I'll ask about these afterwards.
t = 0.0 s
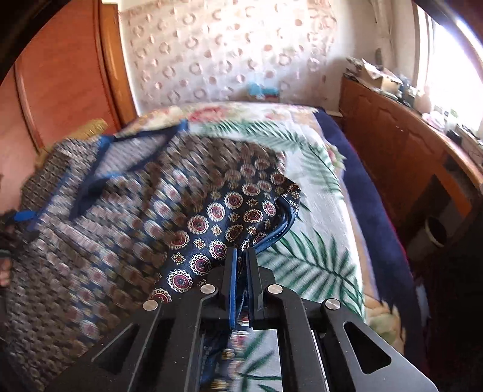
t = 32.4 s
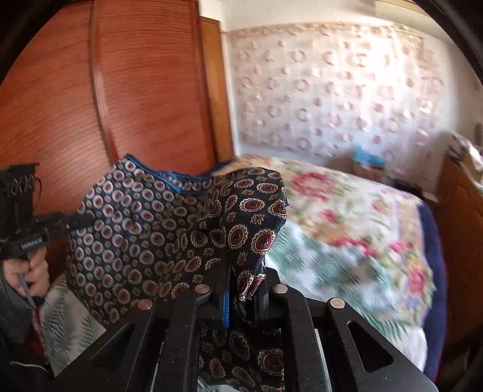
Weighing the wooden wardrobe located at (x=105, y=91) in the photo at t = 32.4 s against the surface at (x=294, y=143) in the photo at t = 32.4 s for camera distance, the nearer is the wooden wardrobe located at (x=105, y=91) in the photo at t = 32.4 s.
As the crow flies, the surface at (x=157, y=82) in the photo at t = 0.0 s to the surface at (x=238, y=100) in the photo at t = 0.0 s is 0.958 metres.
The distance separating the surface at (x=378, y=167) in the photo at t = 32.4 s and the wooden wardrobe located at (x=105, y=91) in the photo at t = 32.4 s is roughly 1.888 metres.
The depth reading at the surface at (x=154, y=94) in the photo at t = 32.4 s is 0.767 metres.
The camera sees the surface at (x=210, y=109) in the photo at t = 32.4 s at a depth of 1.139 metres.
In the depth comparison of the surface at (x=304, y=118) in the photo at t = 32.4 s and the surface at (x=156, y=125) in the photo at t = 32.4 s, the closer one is the surface at (x=156, y=125) in the photo at t = 32.4 s.
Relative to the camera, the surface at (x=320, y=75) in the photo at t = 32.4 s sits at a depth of 1.255 metres.
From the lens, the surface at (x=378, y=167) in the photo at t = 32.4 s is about 1.249 metres away.
